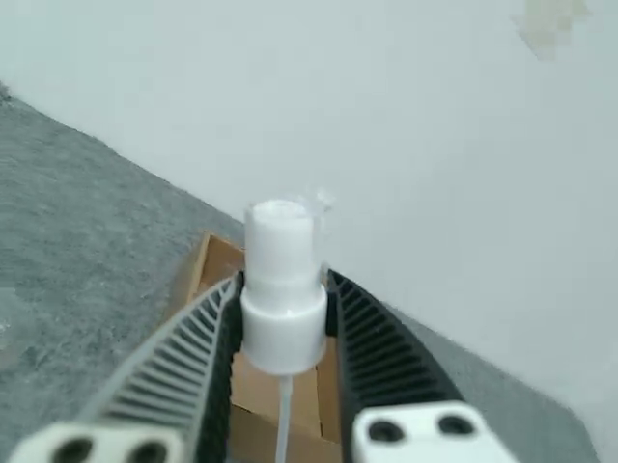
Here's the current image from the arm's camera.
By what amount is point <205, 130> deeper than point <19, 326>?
20.9 cm

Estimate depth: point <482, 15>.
44.3 cm

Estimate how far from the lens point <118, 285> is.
34.5 cm

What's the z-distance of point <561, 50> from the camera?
46.5 cm

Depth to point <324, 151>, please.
50.0 cm

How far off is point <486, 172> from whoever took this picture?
52.6 cm

